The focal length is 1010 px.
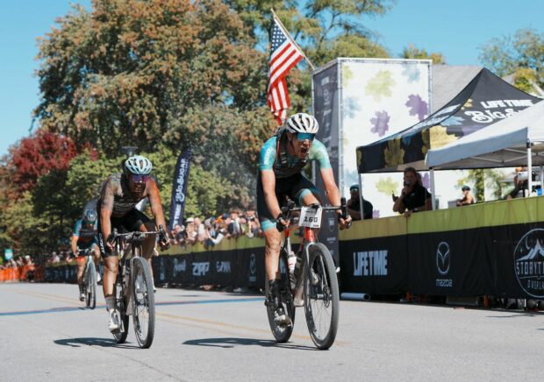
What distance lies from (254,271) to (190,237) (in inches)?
274

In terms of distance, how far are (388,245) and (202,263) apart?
1221 cm

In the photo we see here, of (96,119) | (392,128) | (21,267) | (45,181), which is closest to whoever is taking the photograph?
(392,128)

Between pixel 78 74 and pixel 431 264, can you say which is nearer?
pixel 431 264

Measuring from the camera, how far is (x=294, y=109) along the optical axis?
5128cm

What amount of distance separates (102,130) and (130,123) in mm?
1704

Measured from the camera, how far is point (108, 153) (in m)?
49.9

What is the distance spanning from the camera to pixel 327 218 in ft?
61.4

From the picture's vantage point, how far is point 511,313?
13.4m

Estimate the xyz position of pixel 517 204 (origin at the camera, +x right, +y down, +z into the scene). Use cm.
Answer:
(329, 18, 1356)

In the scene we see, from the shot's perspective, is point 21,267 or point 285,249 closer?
point 285,249

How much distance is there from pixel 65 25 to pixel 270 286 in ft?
138

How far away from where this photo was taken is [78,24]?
161ft

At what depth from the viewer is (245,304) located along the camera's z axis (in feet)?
58.1

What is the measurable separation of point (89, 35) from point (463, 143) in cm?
3332

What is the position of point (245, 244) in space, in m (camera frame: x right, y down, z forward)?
(-0.66, 1.30, 24.77)

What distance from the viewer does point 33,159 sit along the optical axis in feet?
262

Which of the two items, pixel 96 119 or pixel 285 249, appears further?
pixel 96 119

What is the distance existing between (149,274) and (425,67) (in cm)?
1456

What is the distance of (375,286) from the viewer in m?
17.8

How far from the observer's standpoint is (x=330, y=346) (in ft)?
27.8

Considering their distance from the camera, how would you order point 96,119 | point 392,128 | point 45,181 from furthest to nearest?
point 45,181 > point 96,119 > point 392,128

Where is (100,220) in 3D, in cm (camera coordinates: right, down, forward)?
(-172, 29, 1013)
